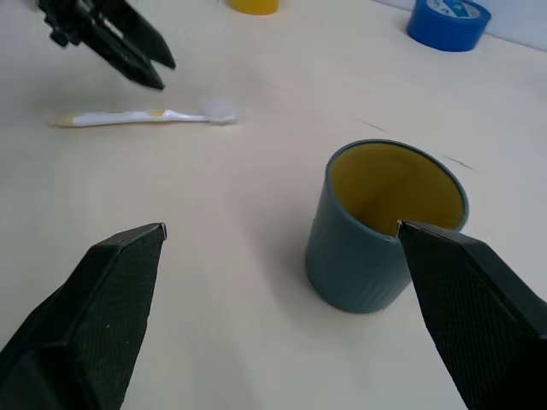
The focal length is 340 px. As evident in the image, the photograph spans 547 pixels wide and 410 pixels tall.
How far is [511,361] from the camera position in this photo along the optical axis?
0.059 m

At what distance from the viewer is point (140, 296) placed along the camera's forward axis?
83 mm

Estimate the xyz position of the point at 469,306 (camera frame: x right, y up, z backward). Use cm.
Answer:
(4.1, -2.1, -6.9)

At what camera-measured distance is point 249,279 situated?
0.239 m

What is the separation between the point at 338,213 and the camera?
178 mm

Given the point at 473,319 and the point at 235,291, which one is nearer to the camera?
the point at 473,319

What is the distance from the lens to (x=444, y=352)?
77mm

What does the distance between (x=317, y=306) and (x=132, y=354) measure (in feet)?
0.558

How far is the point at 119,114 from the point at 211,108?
94 mm

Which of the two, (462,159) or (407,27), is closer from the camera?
(462,159)

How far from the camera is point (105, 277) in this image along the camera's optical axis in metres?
0.066

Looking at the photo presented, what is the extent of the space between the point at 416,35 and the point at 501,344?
595 mm

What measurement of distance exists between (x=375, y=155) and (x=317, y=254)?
0.074m

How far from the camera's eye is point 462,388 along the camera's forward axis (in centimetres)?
7.0

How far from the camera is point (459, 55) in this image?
0.519 meters

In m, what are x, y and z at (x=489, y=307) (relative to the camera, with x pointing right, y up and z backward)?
(0.042, -0.019, -0.064)

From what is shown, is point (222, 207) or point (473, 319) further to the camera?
point (222, 207)
